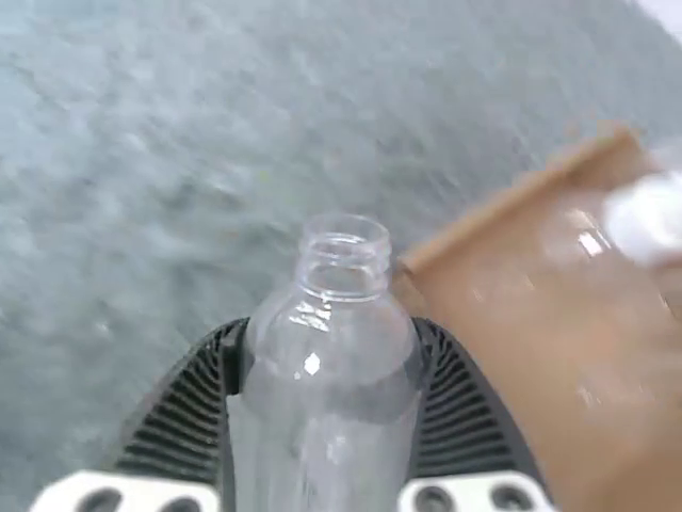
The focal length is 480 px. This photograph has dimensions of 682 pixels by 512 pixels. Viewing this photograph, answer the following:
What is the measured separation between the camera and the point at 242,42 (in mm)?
279

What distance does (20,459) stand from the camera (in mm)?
206

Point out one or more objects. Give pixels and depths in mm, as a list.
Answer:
- uncapped bottle (325, 378): 122 mm
- box (533, 321): 252 mm

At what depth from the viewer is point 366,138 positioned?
277 millimetres

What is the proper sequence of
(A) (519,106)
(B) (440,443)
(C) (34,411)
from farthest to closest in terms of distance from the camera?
(A) (519,106), (C) (34,411), (B) (440,443)

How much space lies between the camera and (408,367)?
0.411 feet

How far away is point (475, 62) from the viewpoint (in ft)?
0.997

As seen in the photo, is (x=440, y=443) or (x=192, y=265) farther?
(x=192, y=265)

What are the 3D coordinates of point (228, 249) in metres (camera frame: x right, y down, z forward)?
(-0.062, -0.004, 0.246)

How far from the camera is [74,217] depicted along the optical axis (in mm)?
237

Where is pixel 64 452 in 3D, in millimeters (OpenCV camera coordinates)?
(-125, 85, 210)

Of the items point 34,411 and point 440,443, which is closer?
point 440,443

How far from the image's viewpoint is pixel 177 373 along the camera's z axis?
0.103 metres

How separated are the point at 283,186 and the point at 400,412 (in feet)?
0.544

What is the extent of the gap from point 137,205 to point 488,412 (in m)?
0.209

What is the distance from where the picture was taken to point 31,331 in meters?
0.221

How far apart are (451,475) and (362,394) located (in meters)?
0.042

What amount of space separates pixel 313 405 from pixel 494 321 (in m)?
0.150
